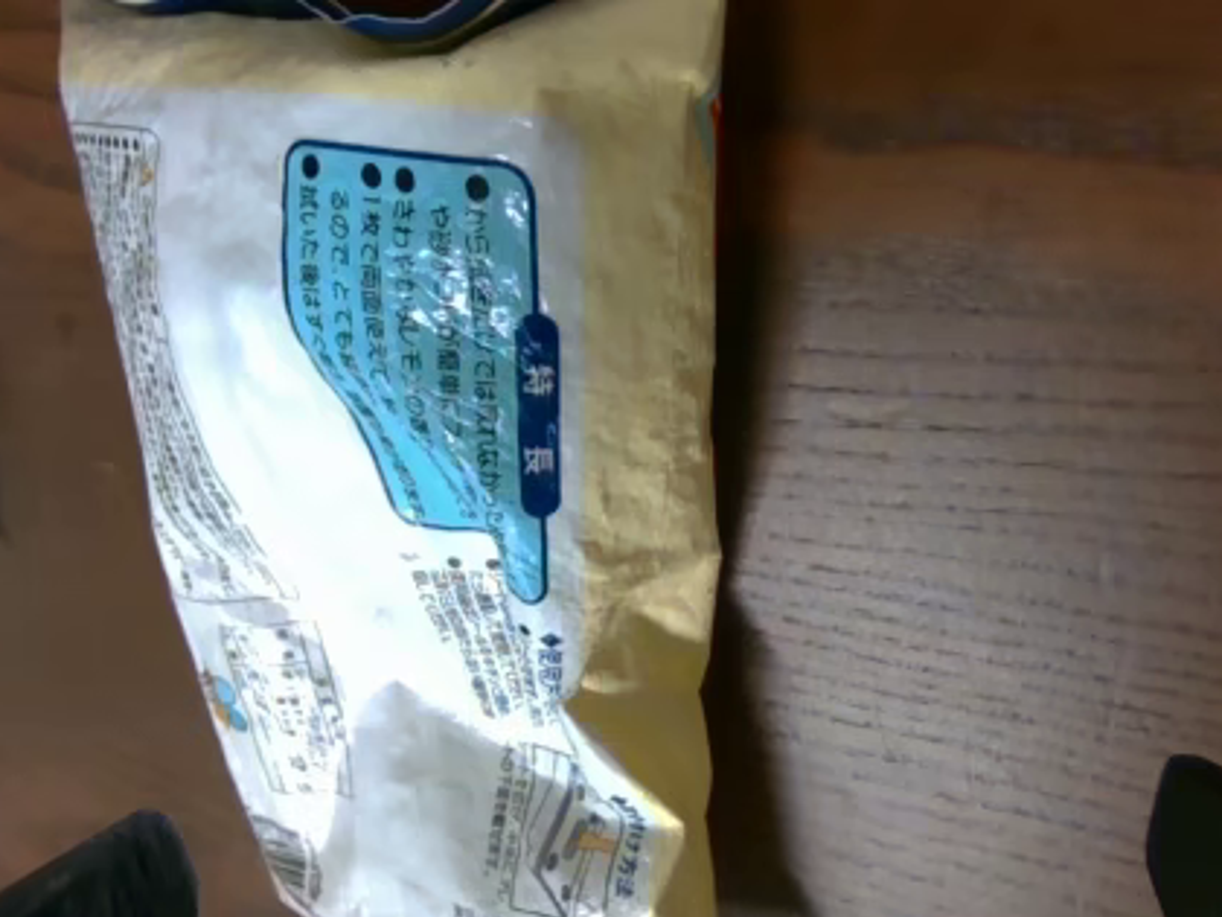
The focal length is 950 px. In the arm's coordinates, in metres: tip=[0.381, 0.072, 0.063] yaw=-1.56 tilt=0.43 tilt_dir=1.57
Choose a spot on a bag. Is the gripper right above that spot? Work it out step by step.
Bag: at (417, 499)
Spot straight below the gripper: (830, 563)
Error right in the image ≈ -0.050 m
Error up in the image ≈ 0.019 m
Image right, in the arm's axes = (cos(yaw), sin(yaw)) = (cos(-1.56), sin(-1.56)) = (0.011, -1.000)
Image up, in the arm's axes = (-sin(yaw), cos(yaw)) = (1.000, 0.011)
Move = error right × image right + error up × image up = -0.050 × (0.011, -1.000) + 0.019 × (1.000, 0.011) = (0.018, 0.050) m
Target = tip + move = (0.381, 0.072) + (0.018, 0.050) = (0.399, 0.122) m
Distance to move = √(0.018² + 0.050²) = 0.053 m
Lined up (within 0.02 m)? 0.053 ≥ 0.02, so no
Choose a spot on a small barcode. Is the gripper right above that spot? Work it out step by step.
Small barcode: at (286, 854)
Spot straight below the gripper: (830, 563)
Error right in the image ≈ -0.106 m
Error up in the image ≈ -0.081 m
Image right, in the arm's axes = (cos(yaw), sin(yaw)) = (cos(-1.56), sin(-1.56)) = (0.011, -1.000)
Image up, in the arm's axes = (-sin(yaw), cos(yaw)) = (1.000, 0.011)
Move = error right × image right + error up × image up = -0.106 × (0.011, -1.000) + (-0.081) × (1.000, 0.011) = (-0.082, 0.105) m
Target = tip + move = (0.381, 0.072) + (-0.082, 0.105) = (0.299, 0.177) m
Distance to move = √((-0.082)² + 0.105²) = 0.133 m
Lined up (within 0.02 m)? 0.133 ≥ 0.02, so no
